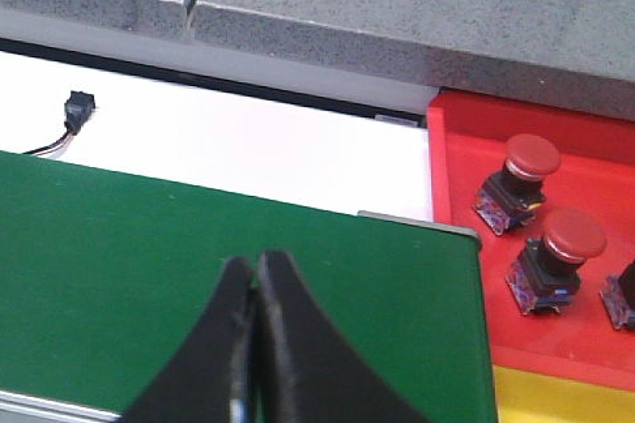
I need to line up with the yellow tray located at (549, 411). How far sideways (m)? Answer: 0.177 m right
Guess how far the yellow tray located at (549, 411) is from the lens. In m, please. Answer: 0.396 m
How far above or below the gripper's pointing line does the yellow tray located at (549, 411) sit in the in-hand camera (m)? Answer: 0.229 m down
